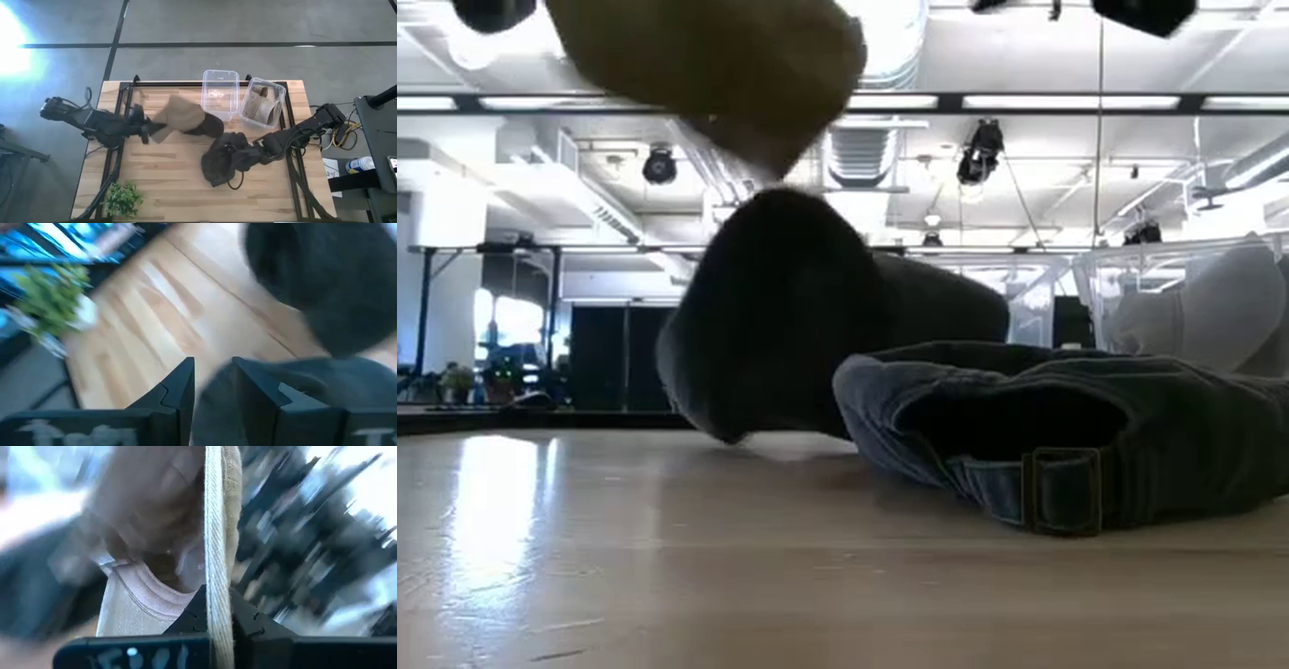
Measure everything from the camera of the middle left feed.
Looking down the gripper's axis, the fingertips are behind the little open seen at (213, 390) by 142 mm.
